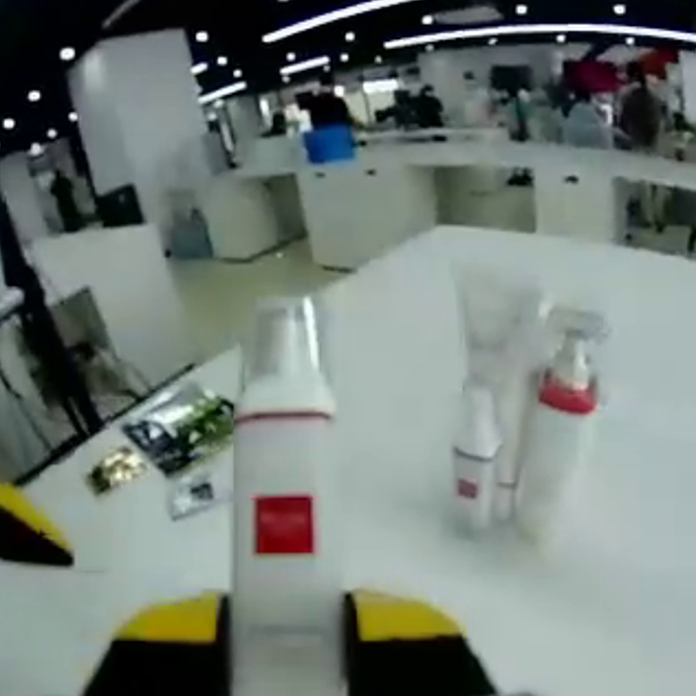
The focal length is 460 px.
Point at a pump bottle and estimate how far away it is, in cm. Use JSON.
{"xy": [553, 428], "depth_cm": 23.9}
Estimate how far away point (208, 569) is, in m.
0.342
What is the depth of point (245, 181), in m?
3.468
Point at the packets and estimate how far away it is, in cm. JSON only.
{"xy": [159, 448], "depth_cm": 49.3}
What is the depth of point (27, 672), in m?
0.268
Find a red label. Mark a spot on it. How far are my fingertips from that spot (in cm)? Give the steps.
Where the fingertips would meet: pixel (327, 577), depth ~ 12.8 cm
Red label: pixel (283, 525), depth ~ 10.8 cm
Ahead = object depth - fingertip depth = 10.8 - 12.8 = -2.0 cm
Right of the fingertips ~ -1.3 cm
Down from the fingertips ~ -2.3 cm
Distance = sqrt(ahead**2 + right**2 + down**2) = sqrt((-2.0)**2 + (-1.3)**2 + (-2.3)**2) = 3.3 cm
